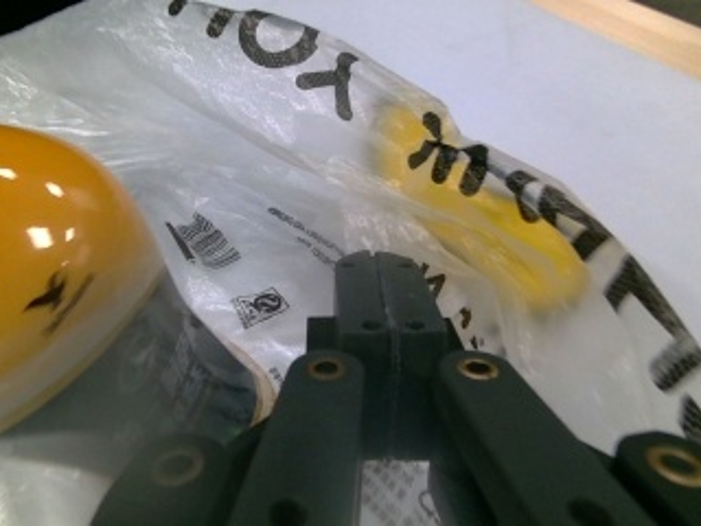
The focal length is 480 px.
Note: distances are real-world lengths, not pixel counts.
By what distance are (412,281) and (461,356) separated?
31 mm

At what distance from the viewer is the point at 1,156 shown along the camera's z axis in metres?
0.072

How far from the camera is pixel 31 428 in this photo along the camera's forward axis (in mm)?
81

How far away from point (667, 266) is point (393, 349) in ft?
0.559

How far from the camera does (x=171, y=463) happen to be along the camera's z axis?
5.6 centimetres

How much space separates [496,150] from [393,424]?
198 mm

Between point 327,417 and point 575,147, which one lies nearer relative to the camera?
point 327,417

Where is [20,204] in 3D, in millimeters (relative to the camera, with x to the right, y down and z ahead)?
(-50, -9, 70)

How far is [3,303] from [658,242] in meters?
0.231

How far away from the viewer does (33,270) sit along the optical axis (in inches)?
2.72

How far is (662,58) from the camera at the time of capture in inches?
11.47

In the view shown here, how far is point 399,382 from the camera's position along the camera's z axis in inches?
3.28

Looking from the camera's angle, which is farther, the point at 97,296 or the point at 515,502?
the point at 97,296

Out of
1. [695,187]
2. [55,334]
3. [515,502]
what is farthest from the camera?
[695,187]

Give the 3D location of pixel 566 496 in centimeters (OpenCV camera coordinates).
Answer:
(2.2, 2.4, 5.0)

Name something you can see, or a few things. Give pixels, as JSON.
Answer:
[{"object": "bag", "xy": [526, 220]}]

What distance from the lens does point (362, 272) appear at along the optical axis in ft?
0.367

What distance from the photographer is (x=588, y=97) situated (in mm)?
262
